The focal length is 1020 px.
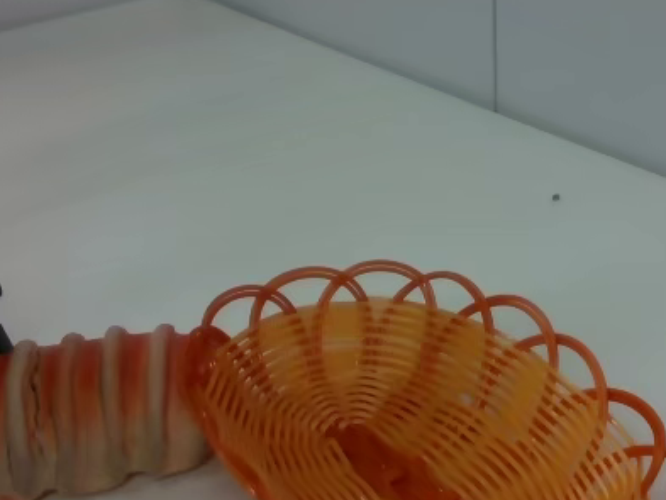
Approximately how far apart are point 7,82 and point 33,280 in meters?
0.327

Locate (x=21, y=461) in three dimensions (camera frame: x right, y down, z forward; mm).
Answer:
(-105, 72, 357)

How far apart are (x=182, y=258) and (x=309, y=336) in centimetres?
14.6

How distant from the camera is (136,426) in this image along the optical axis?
0.363 m

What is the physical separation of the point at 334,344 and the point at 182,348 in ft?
0.198

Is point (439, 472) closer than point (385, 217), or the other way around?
point (439, 472)

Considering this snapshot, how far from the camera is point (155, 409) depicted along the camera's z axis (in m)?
0.364

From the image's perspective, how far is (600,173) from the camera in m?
0.570

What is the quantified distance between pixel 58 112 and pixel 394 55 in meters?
0.238

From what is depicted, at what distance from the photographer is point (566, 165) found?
1.919 feet

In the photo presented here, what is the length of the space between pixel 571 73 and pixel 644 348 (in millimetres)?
228

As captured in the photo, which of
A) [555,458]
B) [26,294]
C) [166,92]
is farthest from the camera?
[166,92]

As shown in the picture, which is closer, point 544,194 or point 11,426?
point 11,426

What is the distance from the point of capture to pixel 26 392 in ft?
1.188

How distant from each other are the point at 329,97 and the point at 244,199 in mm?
159

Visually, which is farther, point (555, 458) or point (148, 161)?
point (148, 161)

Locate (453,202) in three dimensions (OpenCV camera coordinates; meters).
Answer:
(0.066, -0.026, 0.556)

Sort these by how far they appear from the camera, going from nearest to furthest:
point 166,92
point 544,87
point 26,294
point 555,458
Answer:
point 555,458, point 26,294, point 544,87, point 166,92

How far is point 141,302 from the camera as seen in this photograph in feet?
1.620

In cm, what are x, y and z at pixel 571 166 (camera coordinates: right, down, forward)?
(13.7, -4.8, 58.2)

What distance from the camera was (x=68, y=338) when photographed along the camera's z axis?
1.287 feet

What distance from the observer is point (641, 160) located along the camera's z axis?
1.882ft

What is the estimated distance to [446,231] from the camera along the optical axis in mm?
527
